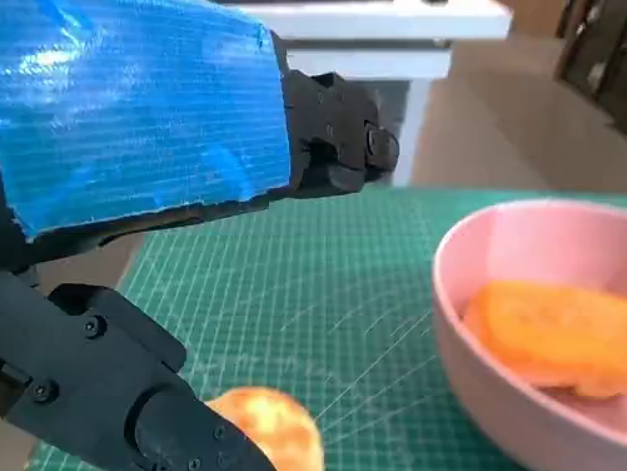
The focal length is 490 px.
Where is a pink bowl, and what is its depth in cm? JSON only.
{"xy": [545, 446], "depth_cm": 20.3}
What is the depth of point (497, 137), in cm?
218.3
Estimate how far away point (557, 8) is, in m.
2.857
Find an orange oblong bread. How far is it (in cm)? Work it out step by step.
Position in the image: (563, 337)
Edge pixels: (552, 386), (572, 285)
Span in pixels = √((572 − 552)² + (386 − 285)²) = 103 px
Real span ≈ 6.3 cm
Distance from the camera = focal length × real span / span in pixels = 490 × 6.3 / 103 = 30.0 cm
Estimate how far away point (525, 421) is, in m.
0.203
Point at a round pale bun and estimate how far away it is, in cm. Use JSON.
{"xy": [293, 450], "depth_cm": 23.7}
